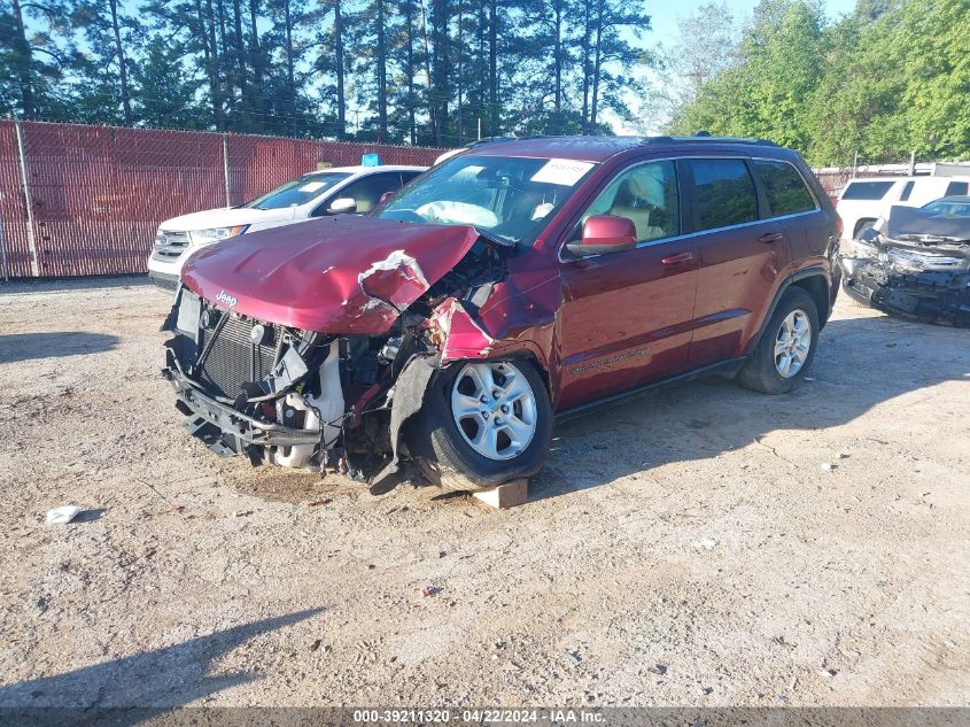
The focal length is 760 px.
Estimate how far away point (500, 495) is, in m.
3.963
